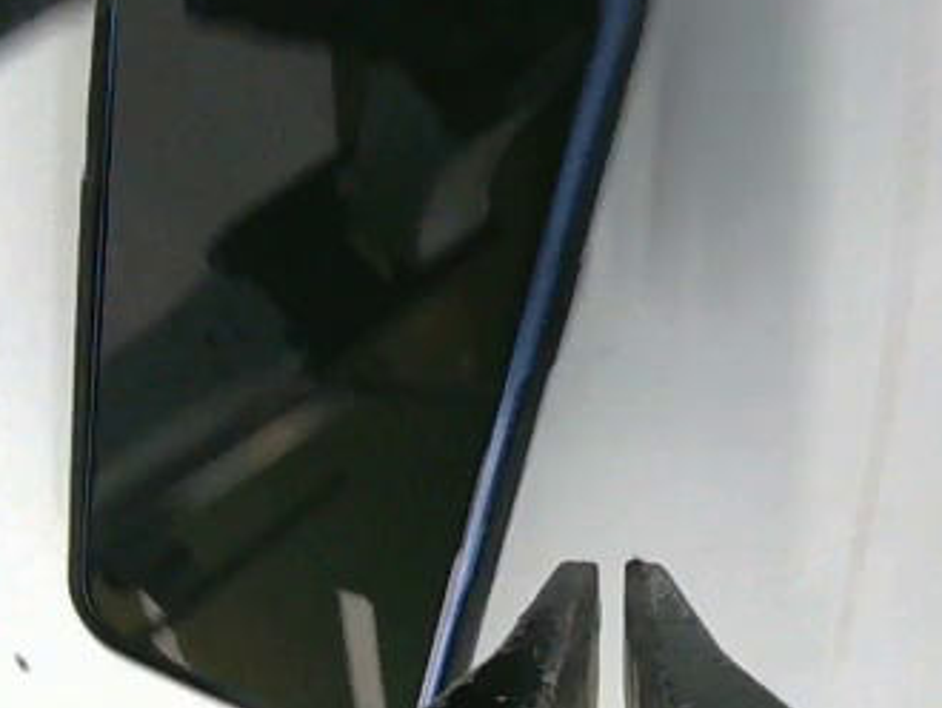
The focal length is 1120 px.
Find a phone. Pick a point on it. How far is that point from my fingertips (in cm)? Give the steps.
Where the fingertips would meet: pixel (601, 573), depth ≈ 14.9 cm
Phone: pixel (355, 101), depth ≈ 16.1 cm
Forward = object depth - fingertip depth = 16.1 - 14.9 = 1.2 cm
Right of the fingertips ≈ -3.6 cm
Down from the fingertips ≈ -6.7 cm
Total distance = √(forward² + right² + down²) = √(1.2² + (-3.6)² + (-6.7)²) = 7.7 cm
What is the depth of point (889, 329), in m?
0.164
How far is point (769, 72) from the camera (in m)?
0.154
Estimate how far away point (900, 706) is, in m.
0.189
